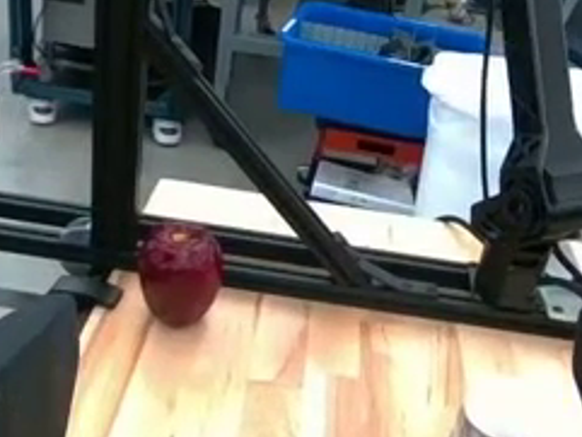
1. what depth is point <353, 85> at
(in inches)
81.7 in
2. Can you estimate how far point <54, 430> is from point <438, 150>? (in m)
1.803 m
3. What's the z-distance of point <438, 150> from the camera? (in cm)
185.1 cm
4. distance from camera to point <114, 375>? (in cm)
60.2 cm
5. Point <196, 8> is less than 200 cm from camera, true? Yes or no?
no
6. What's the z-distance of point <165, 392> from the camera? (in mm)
594 mm
